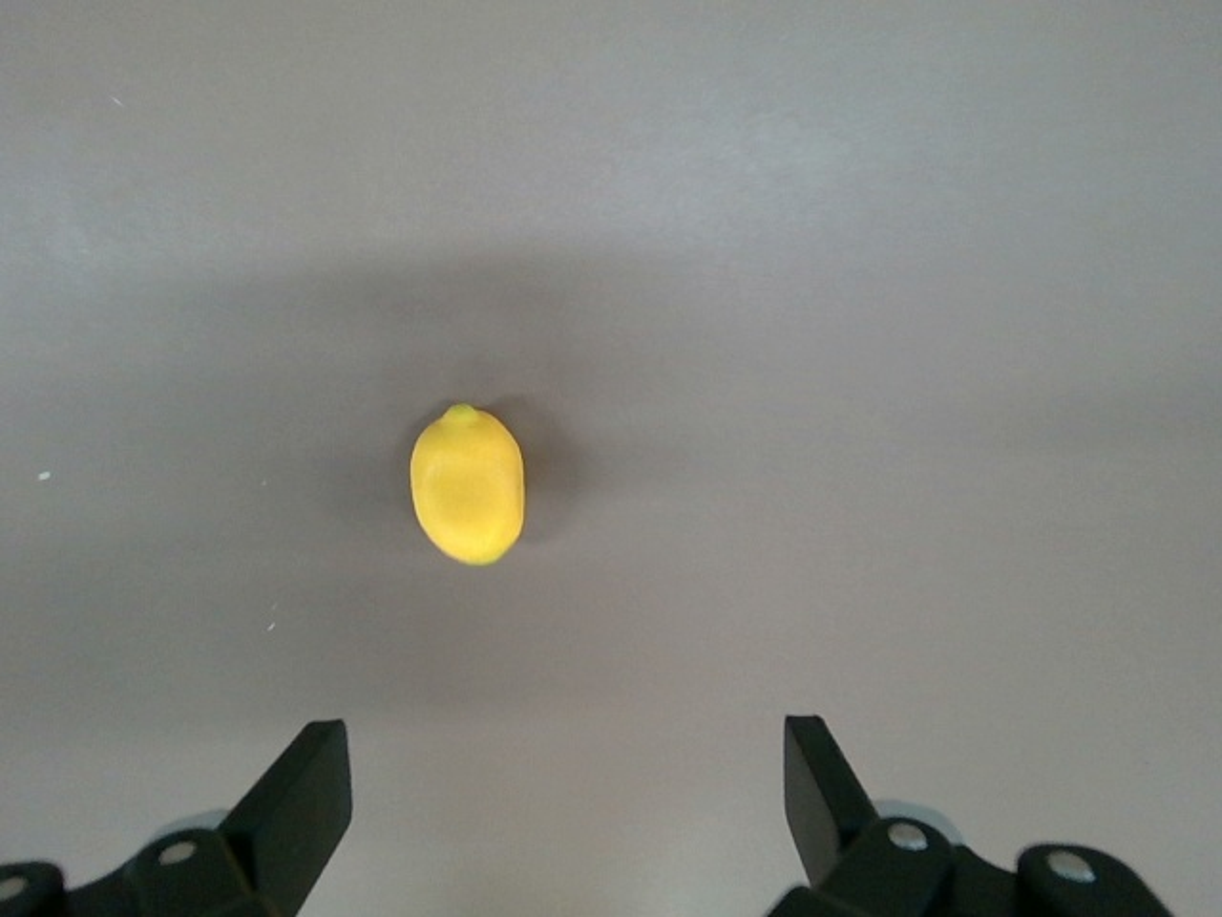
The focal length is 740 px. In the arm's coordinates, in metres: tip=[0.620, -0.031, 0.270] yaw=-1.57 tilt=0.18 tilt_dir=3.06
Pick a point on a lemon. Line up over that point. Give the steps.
Lemon: pixel (468, 482)
Where the gripper would land: (598, 424)
Error right in the image ≈ -0.069 m
Error up in the image ≈ -0.019 m
Image right, in the arm's axes = (cos(yaw), sin(yaw)) = (cos(-1.57), sin(-1.57)) = (0.001, -1.000)
Image up, in the arm's axes = (-sin(yaw), cos(yaw)) = (1.000, 0.001)
Move = error right × image right + error up × image up = -0.069 × (0.001, -1.000) + (-0.019) × (1.000, 0.001) = (-0.019, 0.069) m
Target = tip + move = (0.620, -0.031) + (-0.019, 0.069) = (0.601, 0.038) m
Length of the move = √((-0.019)² + 0.069²) = 0.072 m
Lined up before the move (within 0.02 m)? 0.072 ≥ 0.02, so no
